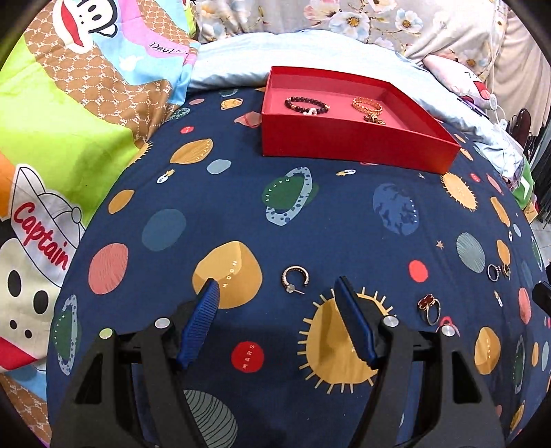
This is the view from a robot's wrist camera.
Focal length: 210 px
> between the spot at <295, 321> and the spot at <373, 90> which is further from camera
Answer in a sentence.
In this photo, of the spot at <295, 321> and the spot at <373, 90>, the more distant one is the spot at <373, 90>.
> How far off is the spot at <195, 396> from whoever took this picture (cm)? Answer in a sentence.
Looking through the camera, the spot at <195, 396> is about 8.7 cm away.
> Compute the depth of the spot at <305, 211> in camera coordinates. Give it in cm. Answer in a sentence.
The spot at <305, 211> appears at a camera distance of 16.8 cm.
> Distance, the spot at <96, 228> to the spot at <315, 286> (cm)? Answer in a sentence.
The distance separating the spot at <96, 228> and the spot at <315, 286> is roughly 20.9 cm.
> Tell me the distance from the camera to the spot at <315, 286>. Give it in cm. Tell me briefly.
The depth of the spot at <315, 286> is 13.2 cm.
> distance from the spot at <373, 90> to the spot at <369, 90> (cm)? Answer in a sentence.
The actual distance between the spot at <373, 90> and the spot at <369, 90> is close to 1.0 cm.
> How far off is the spot at <369, 90> from whoever took this picture (cm)? Answer in a sentence.
From where the picture was taken, the spot at <369, 90> is about 33.0 cm away.
